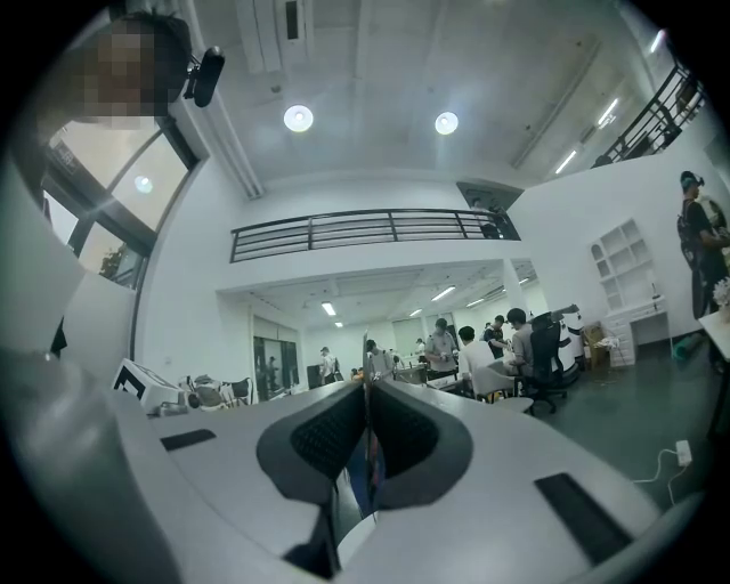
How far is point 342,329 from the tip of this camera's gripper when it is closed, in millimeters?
6542

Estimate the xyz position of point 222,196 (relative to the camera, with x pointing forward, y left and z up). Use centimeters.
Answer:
(261.3, 290.4, 200.7)

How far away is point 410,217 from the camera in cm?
343.9

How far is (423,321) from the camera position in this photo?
22.462 feet

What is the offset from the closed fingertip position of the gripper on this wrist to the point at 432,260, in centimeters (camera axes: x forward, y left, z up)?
(280.8, -116.9, 67.9)

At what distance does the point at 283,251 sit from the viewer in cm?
304.9

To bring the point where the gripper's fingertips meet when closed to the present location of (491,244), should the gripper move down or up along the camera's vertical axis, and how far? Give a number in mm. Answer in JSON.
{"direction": "up", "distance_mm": 1145}

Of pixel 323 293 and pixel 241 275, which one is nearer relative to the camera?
pixel 241 275

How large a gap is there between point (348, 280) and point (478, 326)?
647.7 centimetres

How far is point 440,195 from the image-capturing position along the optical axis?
3.888m

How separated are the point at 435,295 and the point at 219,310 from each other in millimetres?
5650

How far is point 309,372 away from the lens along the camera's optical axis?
243.87 inches

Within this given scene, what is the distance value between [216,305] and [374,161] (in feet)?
14.995

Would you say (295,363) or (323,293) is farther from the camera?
(295,363)

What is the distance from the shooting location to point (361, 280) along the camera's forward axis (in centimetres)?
385.5

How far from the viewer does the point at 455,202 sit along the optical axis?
3.857 meters

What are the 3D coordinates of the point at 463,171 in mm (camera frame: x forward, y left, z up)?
(3882, -2716, 3502)

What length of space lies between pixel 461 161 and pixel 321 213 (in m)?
4.386

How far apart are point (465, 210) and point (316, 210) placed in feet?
11.454

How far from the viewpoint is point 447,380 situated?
2.437 meters

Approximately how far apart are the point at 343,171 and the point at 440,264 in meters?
3.114

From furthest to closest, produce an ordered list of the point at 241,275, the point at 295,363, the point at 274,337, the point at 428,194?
the point at 295,363
the point at 274,337
the point at 428,194
the point at 241,275

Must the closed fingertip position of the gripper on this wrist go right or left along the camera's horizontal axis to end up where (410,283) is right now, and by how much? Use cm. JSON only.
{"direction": "right", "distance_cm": 112.5}

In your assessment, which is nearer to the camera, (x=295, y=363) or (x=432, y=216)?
(x=432, y=216)

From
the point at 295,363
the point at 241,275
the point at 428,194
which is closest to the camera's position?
the point at 241,275

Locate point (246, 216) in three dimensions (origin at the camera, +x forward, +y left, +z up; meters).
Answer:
(3.327, 2.770, 1.848)

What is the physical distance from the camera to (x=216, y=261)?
2554mm
